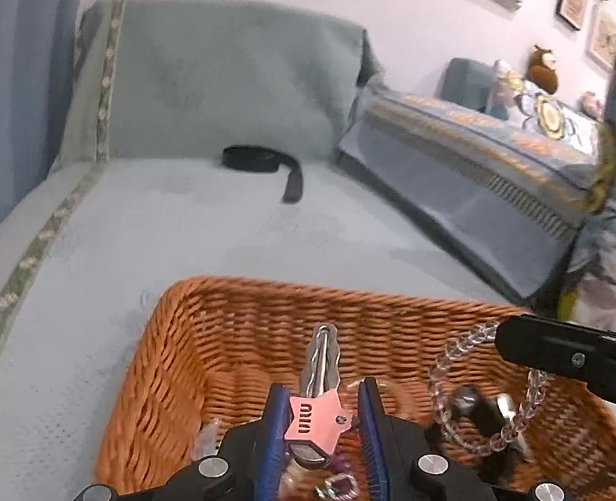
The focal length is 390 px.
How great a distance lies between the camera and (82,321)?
290 millimetres

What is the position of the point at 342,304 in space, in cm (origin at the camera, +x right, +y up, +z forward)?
(2.4, -3.7, 26.3)

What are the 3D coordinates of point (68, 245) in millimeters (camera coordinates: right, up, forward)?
(-301, 15, 417)

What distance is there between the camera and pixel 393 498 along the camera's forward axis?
2.55 inches

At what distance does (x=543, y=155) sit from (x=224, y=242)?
1.660 feet

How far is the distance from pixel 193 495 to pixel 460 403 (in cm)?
16.3

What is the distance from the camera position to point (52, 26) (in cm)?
69.2

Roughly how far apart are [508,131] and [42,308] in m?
0.759

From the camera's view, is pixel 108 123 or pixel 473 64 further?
pixel 473 64

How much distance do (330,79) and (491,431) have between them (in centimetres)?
99.6

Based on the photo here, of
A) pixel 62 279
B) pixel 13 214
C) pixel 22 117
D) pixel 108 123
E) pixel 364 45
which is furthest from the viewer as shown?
pixel 364 45

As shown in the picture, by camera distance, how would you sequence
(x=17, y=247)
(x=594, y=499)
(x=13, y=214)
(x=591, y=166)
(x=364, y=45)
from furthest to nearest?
(x=364, y=45) > (x=13, y=214) > (x=591, y=166) > (x=17, y=247) > (x=594, y=499)

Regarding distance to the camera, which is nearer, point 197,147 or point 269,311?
point 269,311

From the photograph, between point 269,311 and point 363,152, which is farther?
point 363,152

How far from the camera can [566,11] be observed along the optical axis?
3.986 ft

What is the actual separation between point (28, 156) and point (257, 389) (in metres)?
0.829

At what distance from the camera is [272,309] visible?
0.849ft

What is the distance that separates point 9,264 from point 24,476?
1.009 feet

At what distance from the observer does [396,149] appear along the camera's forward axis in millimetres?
839

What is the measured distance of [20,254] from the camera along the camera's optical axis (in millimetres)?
385

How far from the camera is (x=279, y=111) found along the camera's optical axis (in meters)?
0.978

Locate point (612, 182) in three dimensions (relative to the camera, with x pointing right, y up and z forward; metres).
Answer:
(0.350, 0.092, 0.340)

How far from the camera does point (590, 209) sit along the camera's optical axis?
380 mm
